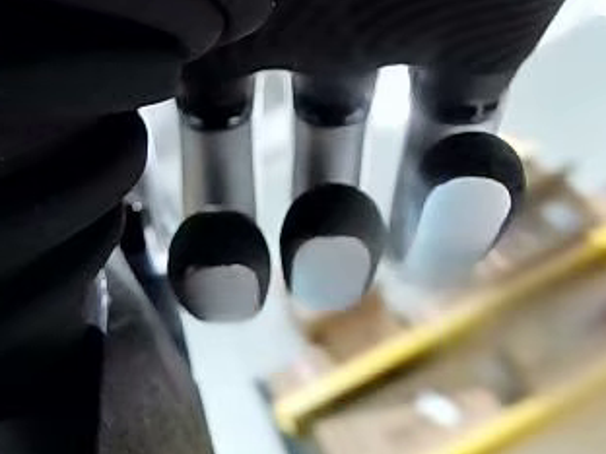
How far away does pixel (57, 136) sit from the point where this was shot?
0.064 m.
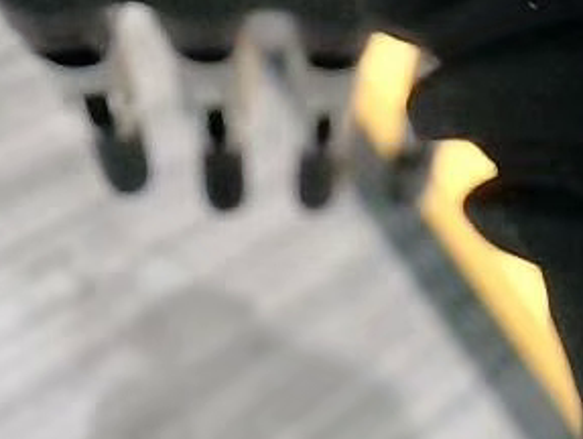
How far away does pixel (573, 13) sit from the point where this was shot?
0.073 m.
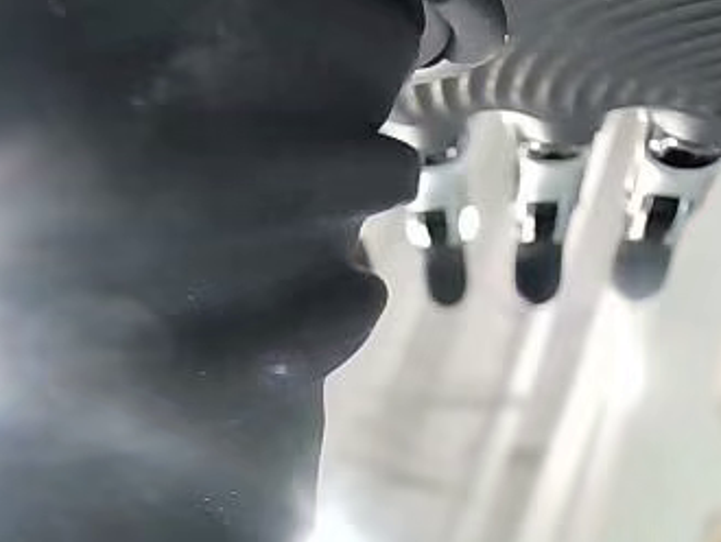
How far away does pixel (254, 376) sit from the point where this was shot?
0.080 m.
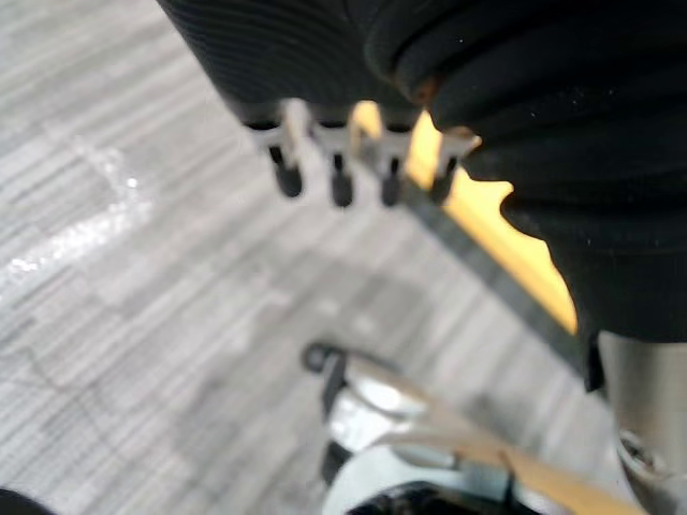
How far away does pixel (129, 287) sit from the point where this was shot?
0.531 m.
